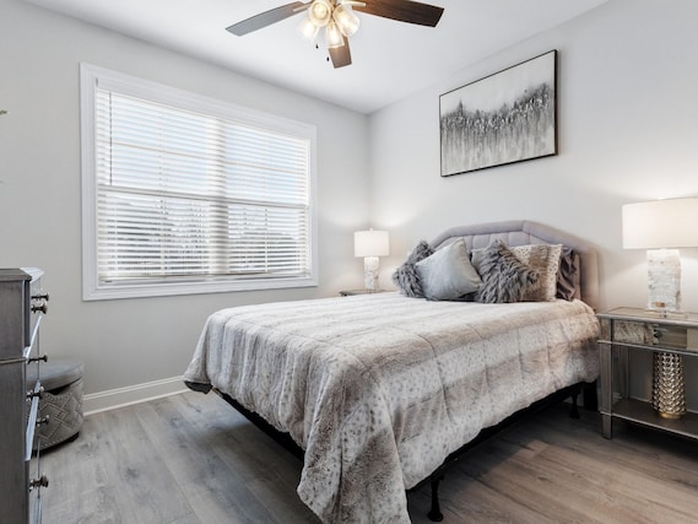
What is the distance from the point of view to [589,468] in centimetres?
188

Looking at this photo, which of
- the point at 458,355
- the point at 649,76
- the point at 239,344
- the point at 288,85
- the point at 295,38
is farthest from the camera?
the point at 288,85

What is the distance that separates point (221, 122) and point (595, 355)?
3504mm

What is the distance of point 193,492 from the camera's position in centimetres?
175

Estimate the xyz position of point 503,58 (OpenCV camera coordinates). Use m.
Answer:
(1.33, -1.74, 3.19)

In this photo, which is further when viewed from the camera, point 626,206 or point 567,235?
point 567,235

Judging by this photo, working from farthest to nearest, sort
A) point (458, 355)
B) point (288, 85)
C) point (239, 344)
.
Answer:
point (288, 85) → point (239, 344) → point (458, 355)

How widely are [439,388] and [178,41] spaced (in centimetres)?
319

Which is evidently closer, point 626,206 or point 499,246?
point 626,206

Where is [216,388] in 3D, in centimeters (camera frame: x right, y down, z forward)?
(-79, 76, 225)

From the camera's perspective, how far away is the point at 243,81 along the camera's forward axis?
3512 mm

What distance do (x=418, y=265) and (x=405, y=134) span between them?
1793mm

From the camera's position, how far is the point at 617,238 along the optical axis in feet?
8.45

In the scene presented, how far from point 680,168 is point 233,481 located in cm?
315

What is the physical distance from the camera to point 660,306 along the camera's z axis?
215 cm

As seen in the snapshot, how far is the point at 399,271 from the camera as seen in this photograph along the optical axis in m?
3.17

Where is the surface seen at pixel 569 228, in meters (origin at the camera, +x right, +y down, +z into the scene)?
(1.69, -0.25, 2.83)

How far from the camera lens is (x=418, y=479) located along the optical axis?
1.36m

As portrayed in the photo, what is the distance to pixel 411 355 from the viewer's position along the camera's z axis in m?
1.45

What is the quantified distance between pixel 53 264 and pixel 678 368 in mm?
3949

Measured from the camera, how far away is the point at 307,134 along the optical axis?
157 inches

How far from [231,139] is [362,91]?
146 cm

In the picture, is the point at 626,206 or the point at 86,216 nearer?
the point at 626,206
